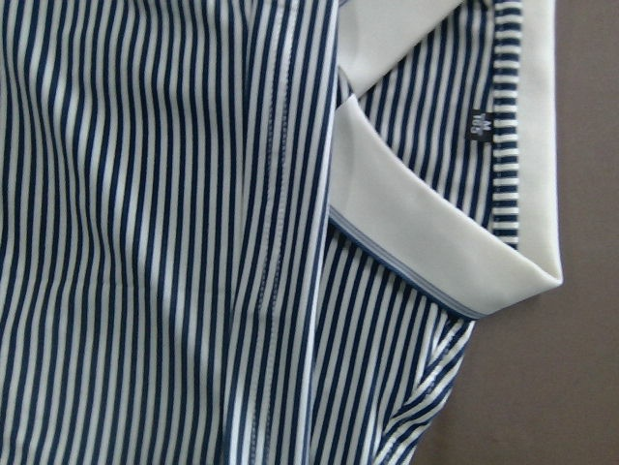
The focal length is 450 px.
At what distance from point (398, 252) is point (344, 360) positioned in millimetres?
57

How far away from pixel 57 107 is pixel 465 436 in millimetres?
250

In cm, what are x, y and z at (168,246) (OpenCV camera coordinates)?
(-6.7, 0.7, 21.2)

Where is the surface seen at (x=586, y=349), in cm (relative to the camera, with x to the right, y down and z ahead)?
(13.3, 5.7, 21.6)

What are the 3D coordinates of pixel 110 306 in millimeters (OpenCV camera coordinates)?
(-95, 36, 213)

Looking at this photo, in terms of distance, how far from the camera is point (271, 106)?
0.666 feet

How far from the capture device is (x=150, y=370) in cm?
21.2

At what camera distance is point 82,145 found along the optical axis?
21.0cm

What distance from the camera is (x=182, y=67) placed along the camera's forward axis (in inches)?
8.23

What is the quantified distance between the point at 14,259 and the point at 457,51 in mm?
234

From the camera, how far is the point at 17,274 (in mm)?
214

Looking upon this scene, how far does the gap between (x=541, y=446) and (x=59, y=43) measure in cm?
30.2

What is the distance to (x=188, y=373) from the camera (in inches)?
8.26

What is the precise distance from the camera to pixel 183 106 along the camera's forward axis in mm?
210

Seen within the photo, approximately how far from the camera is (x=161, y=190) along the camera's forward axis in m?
0.213

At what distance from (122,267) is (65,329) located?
1.61 inches

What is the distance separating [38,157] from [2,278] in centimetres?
6.0

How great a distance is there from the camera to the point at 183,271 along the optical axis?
212 mm
